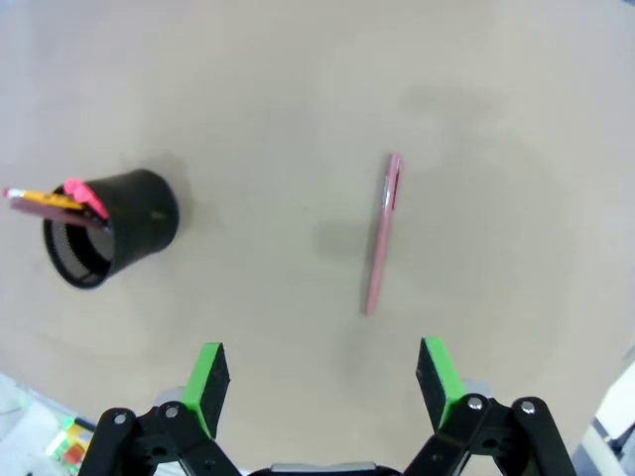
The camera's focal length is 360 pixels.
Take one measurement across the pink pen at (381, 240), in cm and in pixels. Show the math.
Physical size ≈ 14.0 cm
Edges: (370, 314), (396, 153)
Size in the image = √((396 - 370)² + (314 - 153)²) = 163 px
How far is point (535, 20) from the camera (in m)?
0.229
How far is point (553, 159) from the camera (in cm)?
26.1
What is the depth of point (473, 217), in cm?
28.5
